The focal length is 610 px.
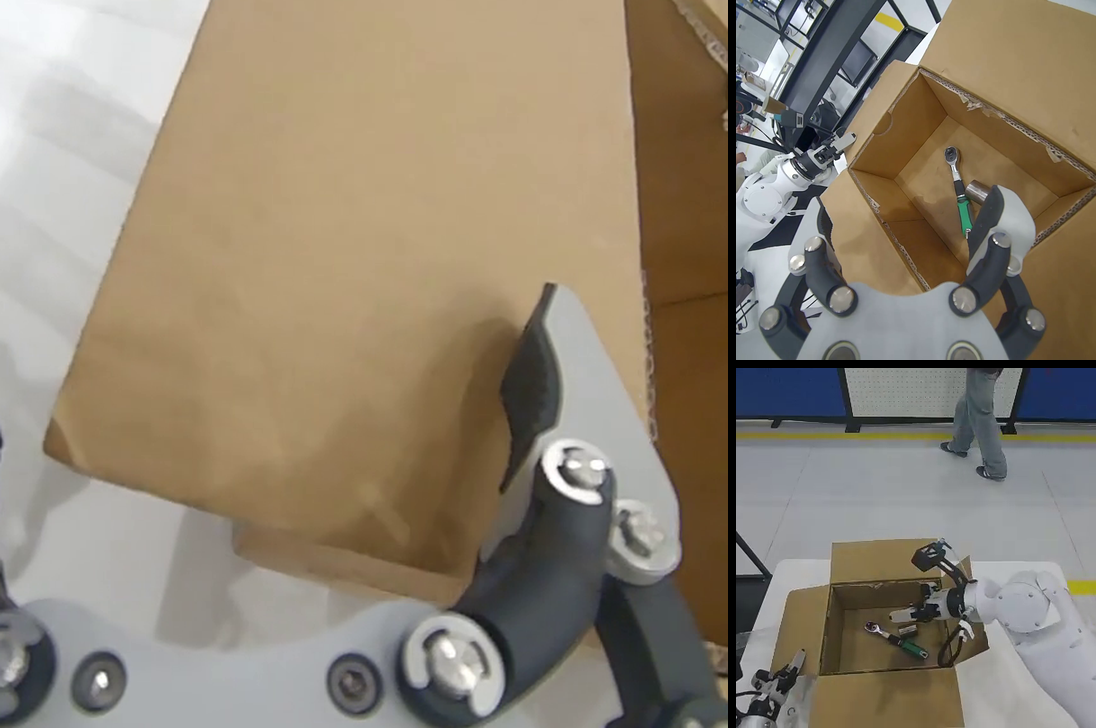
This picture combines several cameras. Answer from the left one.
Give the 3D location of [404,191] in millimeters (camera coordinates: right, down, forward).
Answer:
(9, -38, 135)

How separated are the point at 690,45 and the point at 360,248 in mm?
221

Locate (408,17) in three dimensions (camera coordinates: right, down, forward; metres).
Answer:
(0.012, -0.085, 0.143)

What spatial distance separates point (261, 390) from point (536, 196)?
3.30 inches

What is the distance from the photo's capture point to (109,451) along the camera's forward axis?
0.10 metres

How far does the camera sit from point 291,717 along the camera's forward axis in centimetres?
6.1

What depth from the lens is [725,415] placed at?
0.44 m

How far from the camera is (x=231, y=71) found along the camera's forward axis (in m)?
0.12

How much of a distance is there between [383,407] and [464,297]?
0.03 meters

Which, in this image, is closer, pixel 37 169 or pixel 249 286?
pixel 249 286

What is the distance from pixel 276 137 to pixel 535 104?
73 millimetres

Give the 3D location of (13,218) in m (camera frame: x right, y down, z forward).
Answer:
(-0.130, -0.053, 0.203)

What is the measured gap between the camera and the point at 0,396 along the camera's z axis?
7.74 inches

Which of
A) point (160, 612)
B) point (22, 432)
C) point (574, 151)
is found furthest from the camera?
point (160, 612)

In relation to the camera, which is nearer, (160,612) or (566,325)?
(566,325)

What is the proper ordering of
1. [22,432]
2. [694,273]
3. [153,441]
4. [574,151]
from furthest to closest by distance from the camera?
[694,273]
[22,432]
[574,151]
[153,441]

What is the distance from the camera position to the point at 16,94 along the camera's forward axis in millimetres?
207

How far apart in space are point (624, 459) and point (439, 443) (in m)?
0.04

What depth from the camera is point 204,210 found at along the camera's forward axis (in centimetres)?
11.4

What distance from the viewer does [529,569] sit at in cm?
8.2

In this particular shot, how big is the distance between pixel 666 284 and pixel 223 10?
0.40 meters

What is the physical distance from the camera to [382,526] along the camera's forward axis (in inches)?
4.87

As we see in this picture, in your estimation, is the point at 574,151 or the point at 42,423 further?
the point at 42,423
